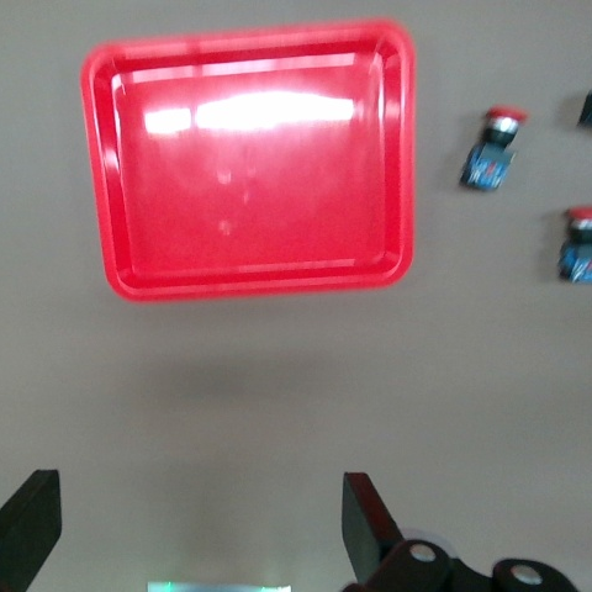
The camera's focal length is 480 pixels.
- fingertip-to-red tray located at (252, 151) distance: 41.5 cm
